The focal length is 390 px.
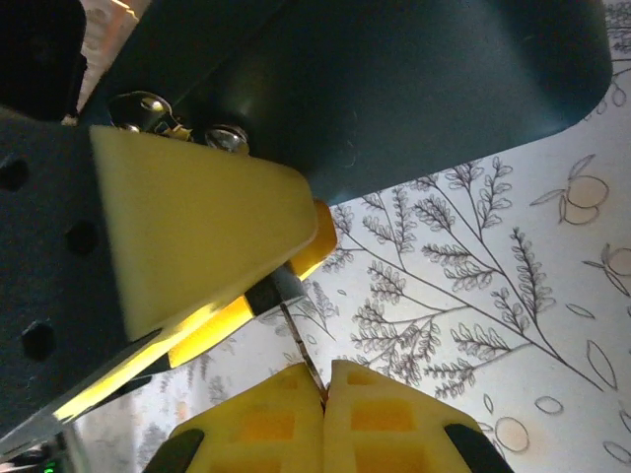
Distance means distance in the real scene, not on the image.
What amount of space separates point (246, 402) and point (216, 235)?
0.032 m

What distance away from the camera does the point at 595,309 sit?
97 millimetres

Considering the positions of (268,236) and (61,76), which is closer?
(268,236)

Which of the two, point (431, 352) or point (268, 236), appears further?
point (431, 352)

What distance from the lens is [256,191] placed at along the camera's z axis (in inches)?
2.82

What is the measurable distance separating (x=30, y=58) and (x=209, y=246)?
91mm

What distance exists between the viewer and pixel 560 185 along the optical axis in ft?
0.351

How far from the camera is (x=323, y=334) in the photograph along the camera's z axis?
16.6 centimetres

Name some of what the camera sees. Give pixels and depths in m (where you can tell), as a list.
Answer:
- padlock (275, 294): 0.081 m
- blue painted tin (414, 89)
- key (299, 340)

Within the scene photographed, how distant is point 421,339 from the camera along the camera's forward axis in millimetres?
132

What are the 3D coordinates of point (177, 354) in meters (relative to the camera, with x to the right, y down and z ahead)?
(-0.041, 0.034, 0.112)

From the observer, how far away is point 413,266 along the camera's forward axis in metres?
0.139

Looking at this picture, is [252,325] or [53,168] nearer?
[53,168]

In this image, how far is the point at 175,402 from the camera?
0.854 feet

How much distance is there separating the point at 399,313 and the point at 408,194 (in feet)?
0.145

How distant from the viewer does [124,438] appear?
31.9 cm

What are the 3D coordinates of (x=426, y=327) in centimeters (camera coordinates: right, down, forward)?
(3.7, 3.1, 13.1)

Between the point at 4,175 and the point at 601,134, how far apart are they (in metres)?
0.134
